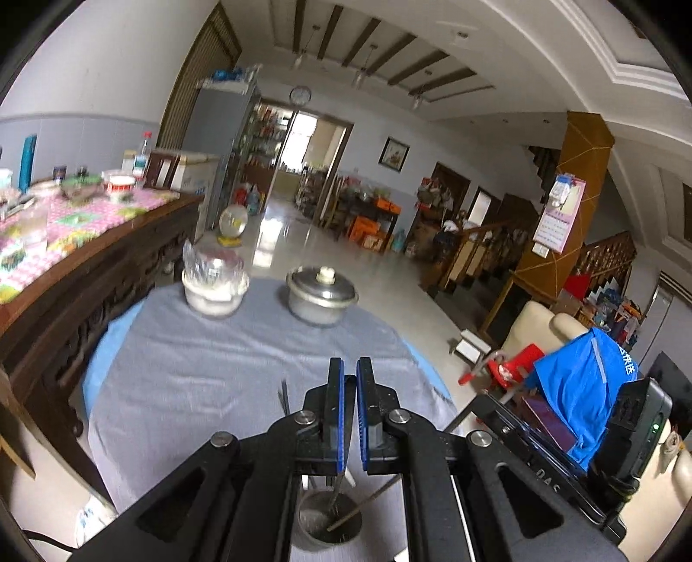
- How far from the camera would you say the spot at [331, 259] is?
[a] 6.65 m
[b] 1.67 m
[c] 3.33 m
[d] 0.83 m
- c
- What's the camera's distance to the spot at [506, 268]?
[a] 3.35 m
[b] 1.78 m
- a
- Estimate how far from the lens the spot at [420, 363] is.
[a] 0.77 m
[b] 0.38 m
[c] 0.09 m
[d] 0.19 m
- a
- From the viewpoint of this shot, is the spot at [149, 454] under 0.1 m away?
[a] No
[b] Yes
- a
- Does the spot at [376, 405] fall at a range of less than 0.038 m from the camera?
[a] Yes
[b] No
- b
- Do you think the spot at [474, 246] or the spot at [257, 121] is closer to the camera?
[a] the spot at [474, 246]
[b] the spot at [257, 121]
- a
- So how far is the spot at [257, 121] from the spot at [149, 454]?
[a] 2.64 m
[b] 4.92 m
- b
